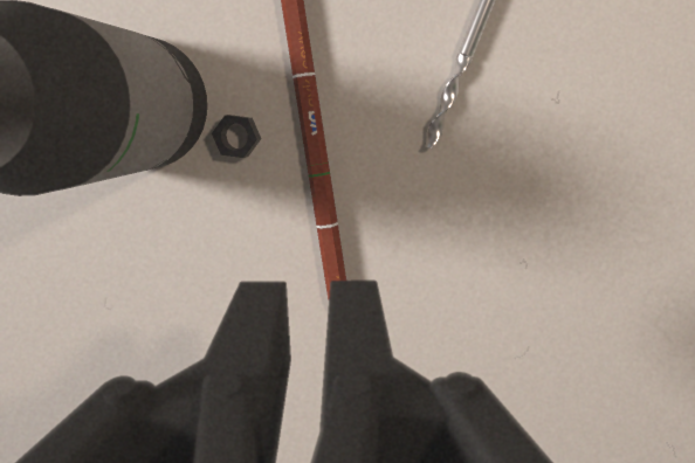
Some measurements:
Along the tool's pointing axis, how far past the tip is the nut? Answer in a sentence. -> It's 9.5 centimeters.
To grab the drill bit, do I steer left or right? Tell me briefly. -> Confirmed: right.
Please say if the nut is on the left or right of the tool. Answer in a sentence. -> I'd say left.
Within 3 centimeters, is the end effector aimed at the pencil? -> yes
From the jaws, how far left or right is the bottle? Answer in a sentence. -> My estimate is 4.7 centimeters left.
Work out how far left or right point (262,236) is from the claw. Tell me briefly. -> For point (262,236): 2.3 centimeters left.
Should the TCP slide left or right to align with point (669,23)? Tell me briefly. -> Right, judging by the image.
